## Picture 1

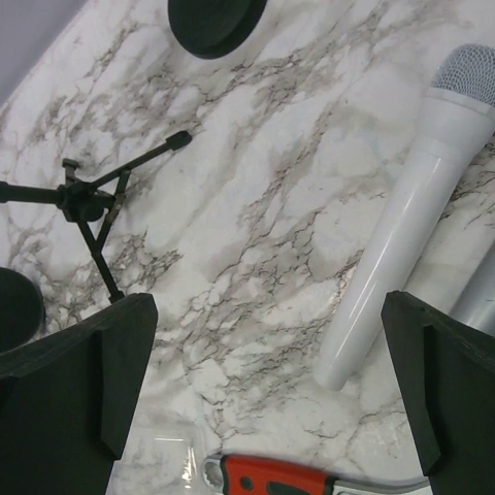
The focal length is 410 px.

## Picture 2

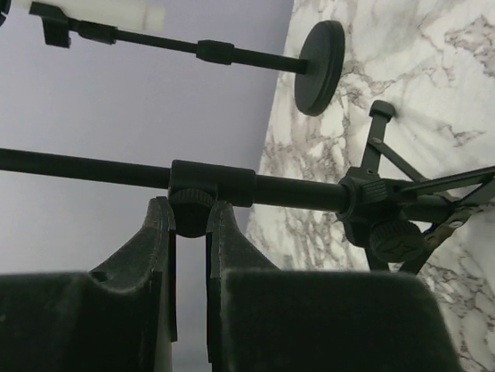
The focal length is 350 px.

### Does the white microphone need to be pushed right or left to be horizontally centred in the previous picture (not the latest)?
left

